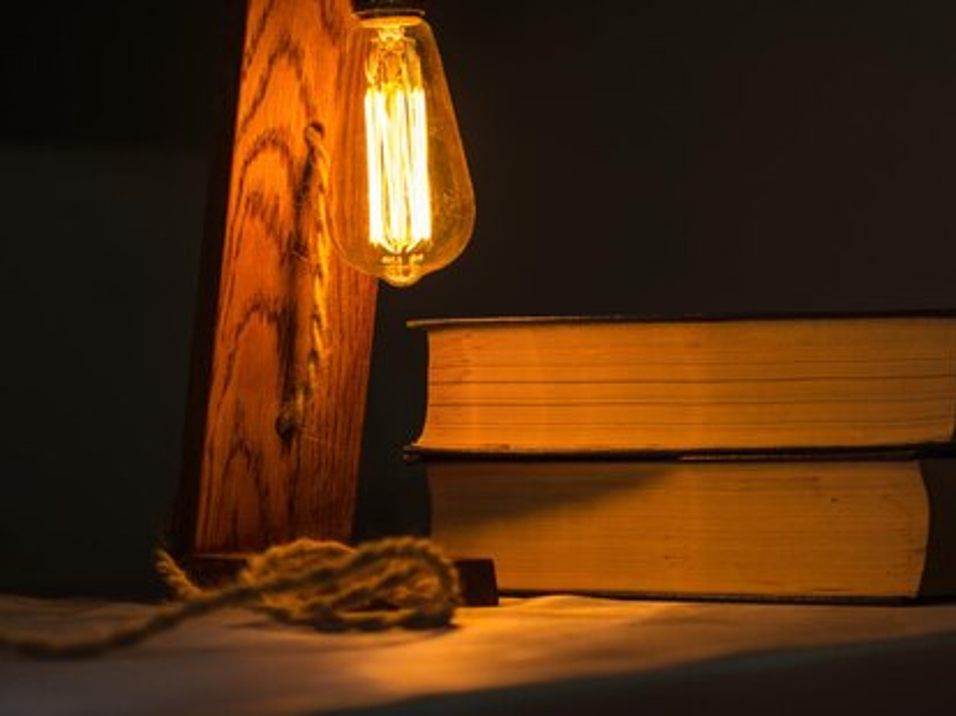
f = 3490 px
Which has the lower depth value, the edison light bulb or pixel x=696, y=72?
the edison light bulb
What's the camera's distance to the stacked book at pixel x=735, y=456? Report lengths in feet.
about 4.9 feet
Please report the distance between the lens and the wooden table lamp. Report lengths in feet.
about 5.2 feet
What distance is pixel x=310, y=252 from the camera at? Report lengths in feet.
about 5.2 feet
